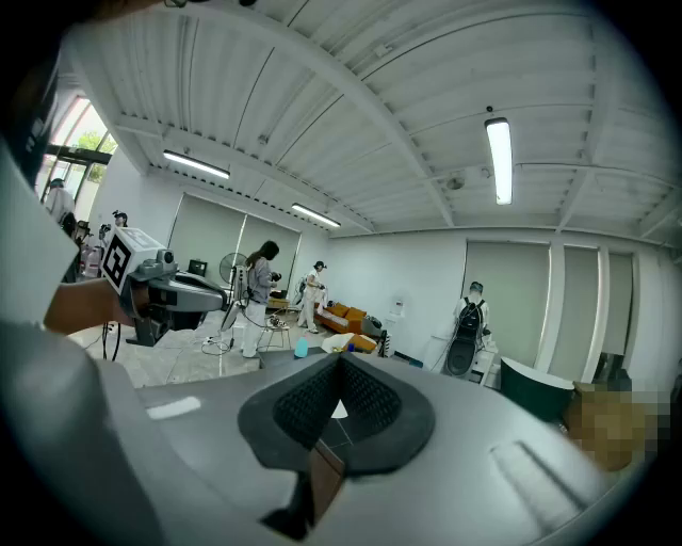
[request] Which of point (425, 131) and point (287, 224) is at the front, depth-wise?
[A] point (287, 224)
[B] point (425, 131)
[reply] B
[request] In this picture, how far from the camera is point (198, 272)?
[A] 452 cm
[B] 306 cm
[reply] B
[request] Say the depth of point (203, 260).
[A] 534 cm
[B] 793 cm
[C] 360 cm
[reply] C
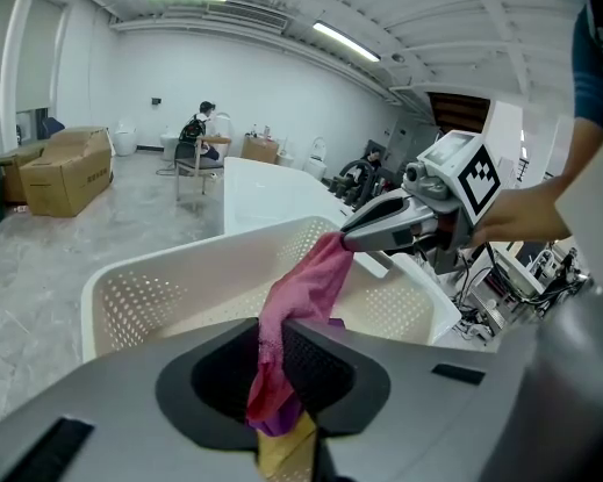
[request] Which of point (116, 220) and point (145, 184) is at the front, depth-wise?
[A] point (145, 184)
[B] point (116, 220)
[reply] B
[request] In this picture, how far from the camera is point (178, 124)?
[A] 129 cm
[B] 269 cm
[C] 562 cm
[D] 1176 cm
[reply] B
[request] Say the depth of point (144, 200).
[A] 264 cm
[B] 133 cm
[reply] B
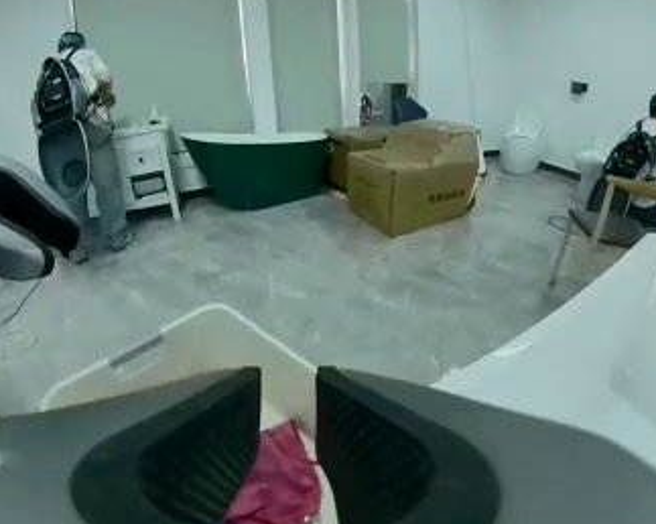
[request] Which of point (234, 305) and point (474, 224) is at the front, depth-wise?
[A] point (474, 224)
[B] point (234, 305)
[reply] B
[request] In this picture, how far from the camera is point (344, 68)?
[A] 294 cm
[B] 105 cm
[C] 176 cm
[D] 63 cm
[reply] A
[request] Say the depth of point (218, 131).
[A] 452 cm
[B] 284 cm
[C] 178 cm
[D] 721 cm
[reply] B
